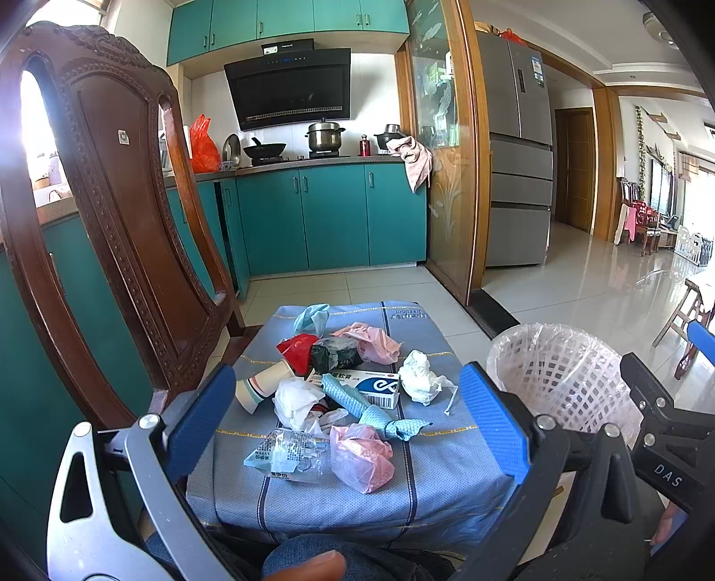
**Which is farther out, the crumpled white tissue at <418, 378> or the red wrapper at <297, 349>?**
The red wrapper.

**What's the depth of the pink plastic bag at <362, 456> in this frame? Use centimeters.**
Looks like 22.7 cm.

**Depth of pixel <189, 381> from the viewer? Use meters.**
Pixel <189, 381> sits about 0.308 m away.

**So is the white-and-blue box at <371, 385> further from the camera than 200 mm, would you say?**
yep

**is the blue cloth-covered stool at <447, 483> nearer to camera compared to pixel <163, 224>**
yep

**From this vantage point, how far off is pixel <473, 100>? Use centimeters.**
It's roughly 97.4 cm from the lens.

